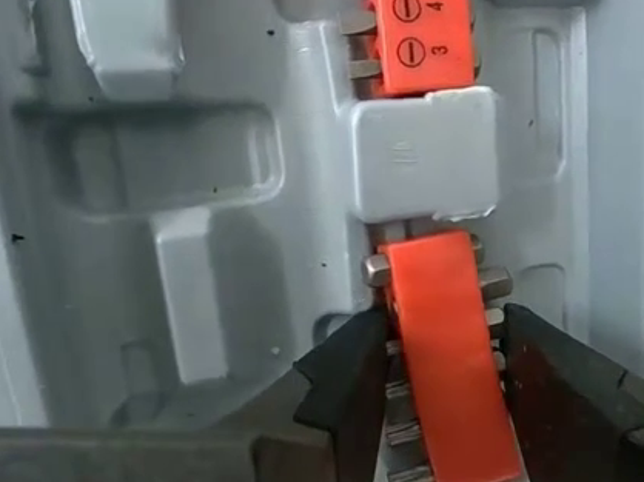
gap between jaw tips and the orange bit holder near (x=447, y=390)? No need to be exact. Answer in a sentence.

The orange bit holder near (x=447, y=390) is located 0.02 m from the end effector's fingertips.

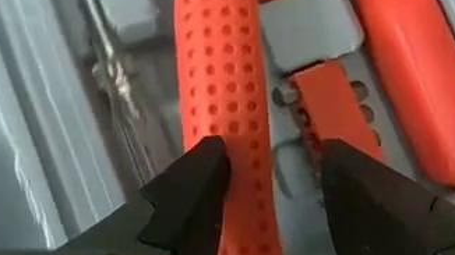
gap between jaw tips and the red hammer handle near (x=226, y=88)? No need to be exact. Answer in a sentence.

The red hammer handle near (x=226, y=88) is located 0.02 m from the end effector's fingertips.

